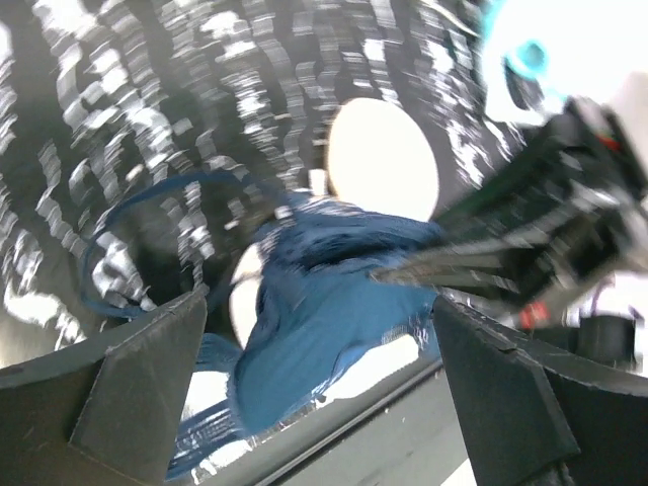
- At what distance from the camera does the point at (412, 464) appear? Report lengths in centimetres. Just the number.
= 44
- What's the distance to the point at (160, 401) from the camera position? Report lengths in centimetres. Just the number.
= 11
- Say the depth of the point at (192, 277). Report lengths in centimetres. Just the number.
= 34
